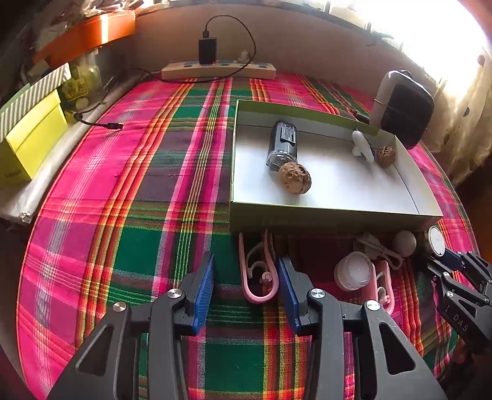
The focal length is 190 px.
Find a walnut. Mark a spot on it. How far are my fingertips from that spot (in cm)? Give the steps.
Where the fingertips would meet: pixel (245, 258), depth ~ 13.1 cm
Walnut: pixel (294, 177), depth ~ 14.5 cm
Ahead = object depth - fingertip depth = 14.5 - 13.1 = 1.4 cm
Right of the fingertips ~ 3.9 cm
Down from the fingertips ~ -6.0 cm
Total distance = sqrt(ahead**2 + right**2 + down**2) = sqrt(1.4**2 + 3.9**2 + (-6.0)**2) = 7.3 cm
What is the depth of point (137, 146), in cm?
18.9
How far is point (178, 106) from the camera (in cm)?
24.4
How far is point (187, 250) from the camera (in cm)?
13.0
